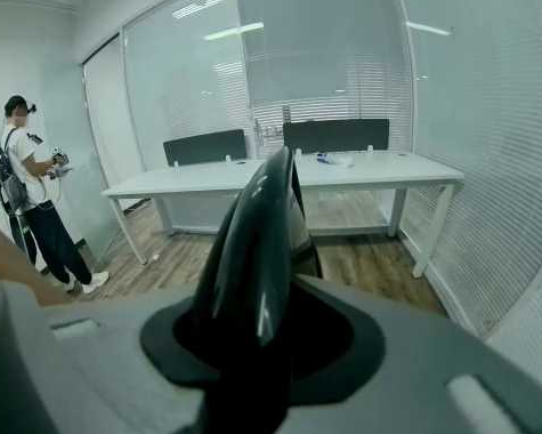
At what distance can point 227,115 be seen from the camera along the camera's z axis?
45.93 inches

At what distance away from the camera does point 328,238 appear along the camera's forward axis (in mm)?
1549

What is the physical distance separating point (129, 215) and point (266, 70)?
2.884m

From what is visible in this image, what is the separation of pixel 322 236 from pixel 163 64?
2.135 meters

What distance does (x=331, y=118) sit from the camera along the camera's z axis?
3.542ft

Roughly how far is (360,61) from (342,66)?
14.1 cm

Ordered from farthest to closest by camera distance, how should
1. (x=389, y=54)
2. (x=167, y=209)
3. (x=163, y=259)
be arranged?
(x=167, y=209)
(x=163, y=259)
(x=389, y=54)

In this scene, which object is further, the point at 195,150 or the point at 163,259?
the point at 163,259

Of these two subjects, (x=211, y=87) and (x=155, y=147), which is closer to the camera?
(x=211, y=87)

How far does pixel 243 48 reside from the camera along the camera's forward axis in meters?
0.891

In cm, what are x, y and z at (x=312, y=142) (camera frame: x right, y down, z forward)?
(30.5, -53.8, 116.0)

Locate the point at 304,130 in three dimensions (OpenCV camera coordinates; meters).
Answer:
(0.245, -0.614, 1.128)

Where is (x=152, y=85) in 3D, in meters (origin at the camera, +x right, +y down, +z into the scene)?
(-1.084, -1.159, 1.076)

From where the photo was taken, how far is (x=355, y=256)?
1308mm

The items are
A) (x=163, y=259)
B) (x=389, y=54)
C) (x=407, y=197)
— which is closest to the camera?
(x=389, y=54)

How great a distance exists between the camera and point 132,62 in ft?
3.136

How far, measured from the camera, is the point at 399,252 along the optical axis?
48.56 inches

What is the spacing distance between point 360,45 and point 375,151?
2.623 ft

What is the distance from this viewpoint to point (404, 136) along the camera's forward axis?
1.052 meters

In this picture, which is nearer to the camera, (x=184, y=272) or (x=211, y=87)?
(x=211, y=87)

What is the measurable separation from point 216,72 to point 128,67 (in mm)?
1044

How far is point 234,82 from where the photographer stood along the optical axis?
1.033 meters

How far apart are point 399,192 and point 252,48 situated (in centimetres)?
163.5
